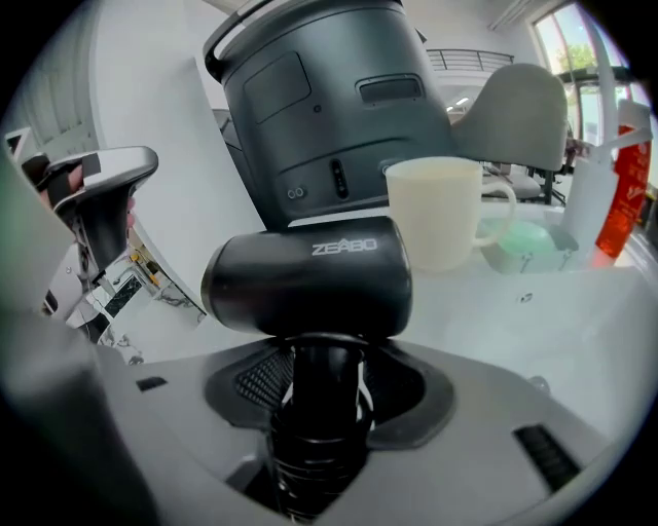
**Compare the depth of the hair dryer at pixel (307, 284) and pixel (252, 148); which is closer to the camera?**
the hair dryer at pixel (307, 284)

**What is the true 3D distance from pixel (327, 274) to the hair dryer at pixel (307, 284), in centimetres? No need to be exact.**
roughly 1 centimetre

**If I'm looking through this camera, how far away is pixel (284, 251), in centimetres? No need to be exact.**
roughly 8 centimetres

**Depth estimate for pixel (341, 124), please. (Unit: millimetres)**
roughly 241 millimetres

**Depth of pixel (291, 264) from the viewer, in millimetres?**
roughly 76 millimetres

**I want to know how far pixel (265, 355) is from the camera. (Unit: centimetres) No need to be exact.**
roughly 7 centimetres

